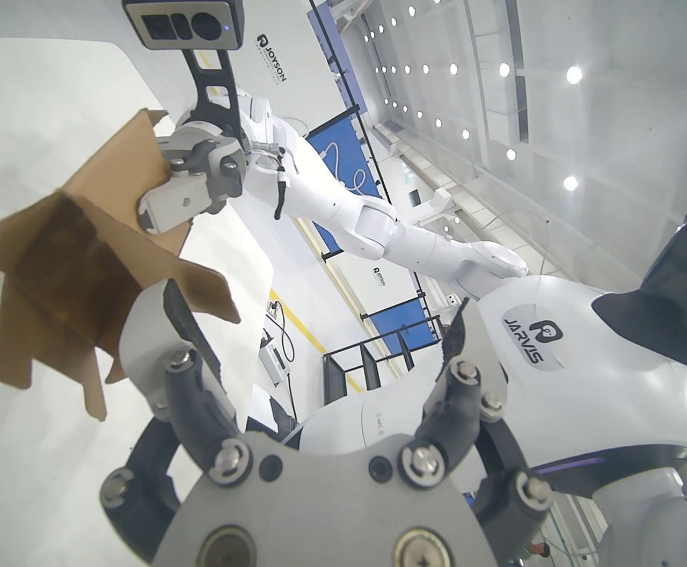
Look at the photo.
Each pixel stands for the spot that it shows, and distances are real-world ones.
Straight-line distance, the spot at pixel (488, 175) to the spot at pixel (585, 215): 185 cm.
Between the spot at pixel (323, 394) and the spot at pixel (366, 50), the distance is 687 cm.
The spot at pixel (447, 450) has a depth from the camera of 6 cm.
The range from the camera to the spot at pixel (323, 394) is 211 cm.
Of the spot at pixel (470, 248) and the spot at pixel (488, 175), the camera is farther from the spot at pixel (488, 175).
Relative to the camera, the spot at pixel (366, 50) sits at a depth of 529 cm.
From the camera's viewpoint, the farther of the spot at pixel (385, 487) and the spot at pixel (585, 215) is the spot at pixel (585, 215).
